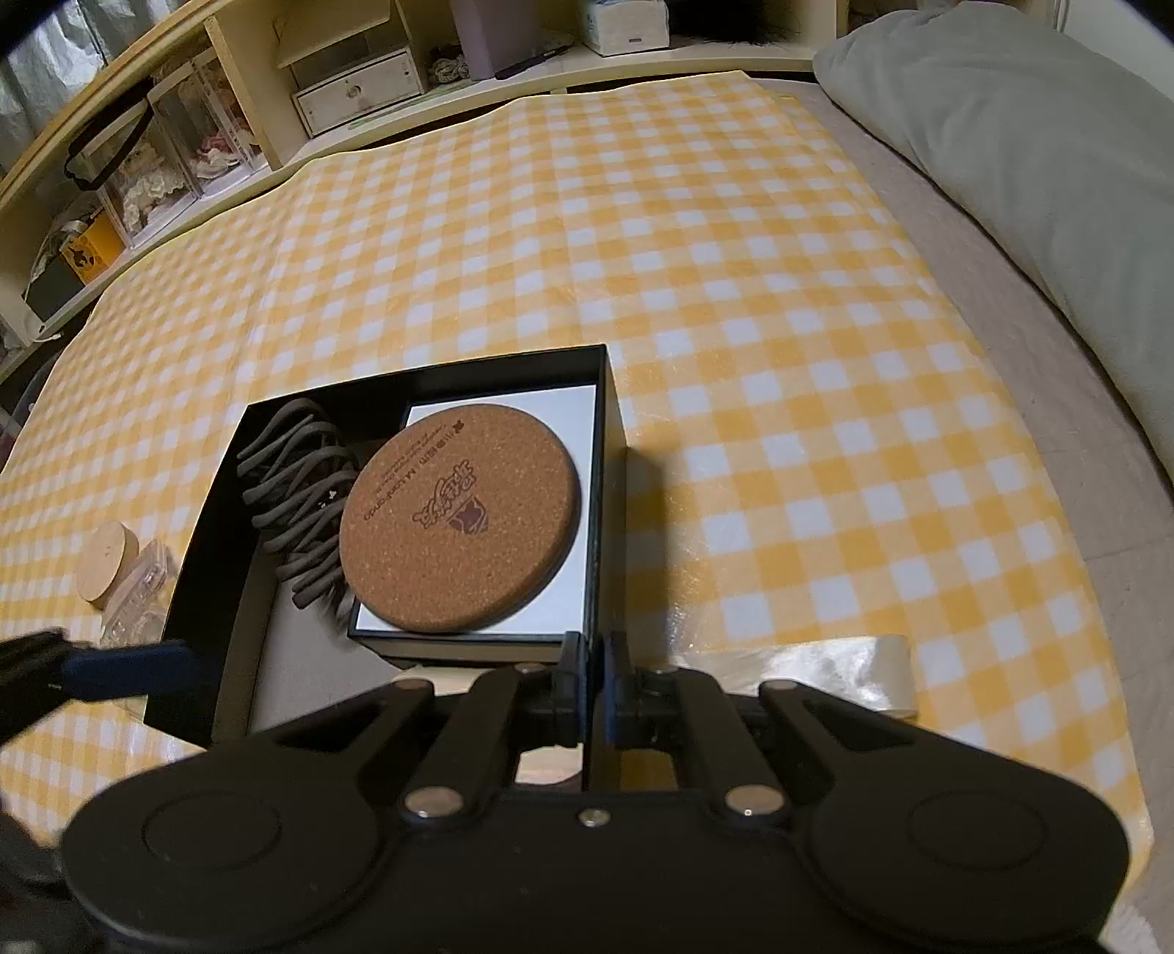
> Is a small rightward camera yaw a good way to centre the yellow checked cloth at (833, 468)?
yes
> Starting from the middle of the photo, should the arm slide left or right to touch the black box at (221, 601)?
left
